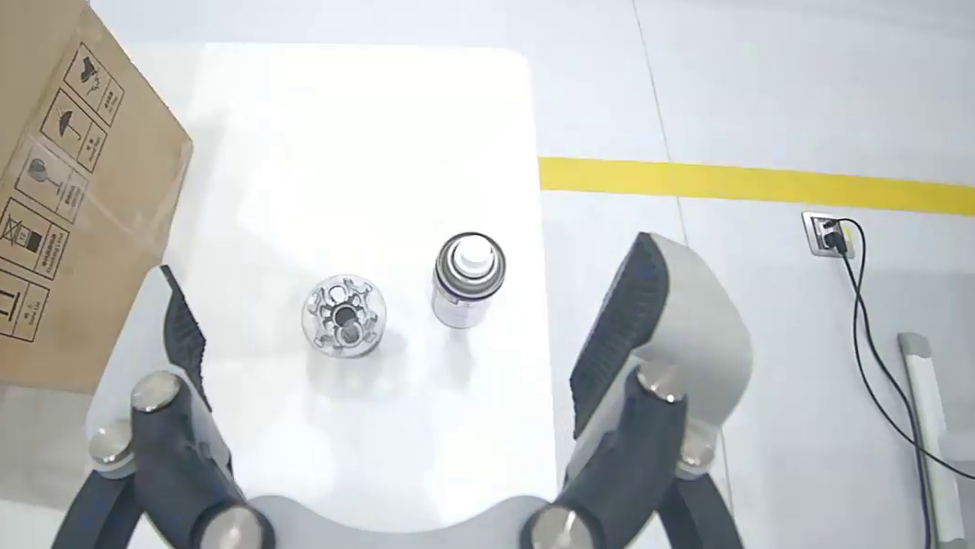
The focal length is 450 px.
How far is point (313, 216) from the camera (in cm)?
39.3
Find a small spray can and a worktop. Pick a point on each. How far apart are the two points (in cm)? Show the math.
Small spray can: pixel (466, 280), depth ~ 27.0 cm
Worktop: pixel (361, 129), depth ~ 42.7 cm
Gap across the image ~ 15.1 cm
Depth gap = 42.7 - 27.0 = 15.7 cm
Total distance = sqrt(gap across the image**2 + depth gap**2) = sqrt(15.1**2 + 15.7**2) = 21.8 cm
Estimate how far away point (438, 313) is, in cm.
34.4
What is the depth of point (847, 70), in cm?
131.0
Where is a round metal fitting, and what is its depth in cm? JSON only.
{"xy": [342, 318], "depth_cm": 30.2}
